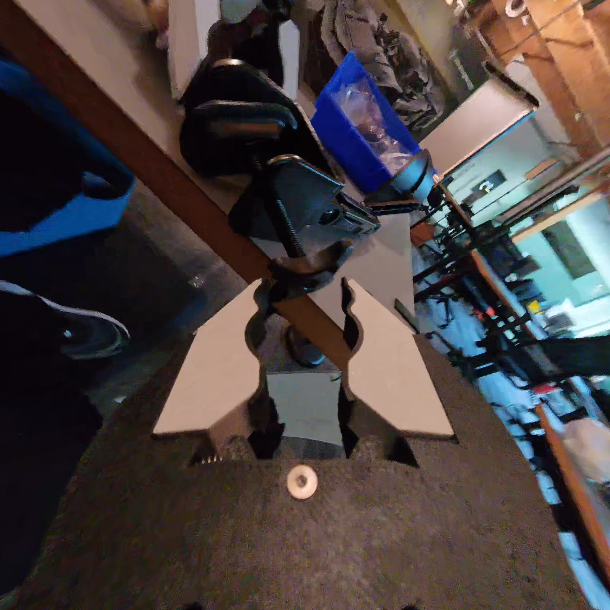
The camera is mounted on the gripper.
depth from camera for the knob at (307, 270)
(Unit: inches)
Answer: 4.9 in
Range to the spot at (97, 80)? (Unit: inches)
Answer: 5.8 in
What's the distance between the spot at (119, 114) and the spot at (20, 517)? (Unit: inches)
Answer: 13.3 in
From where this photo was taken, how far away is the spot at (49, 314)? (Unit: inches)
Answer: 23.2 in
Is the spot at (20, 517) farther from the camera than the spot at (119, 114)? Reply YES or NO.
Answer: YES
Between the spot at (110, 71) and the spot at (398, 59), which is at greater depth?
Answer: The spot at (398, 59)
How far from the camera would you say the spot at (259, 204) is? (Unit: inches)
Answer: 5.8 in
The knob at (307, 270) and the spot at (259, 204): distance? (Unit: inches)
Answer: 2.2 in
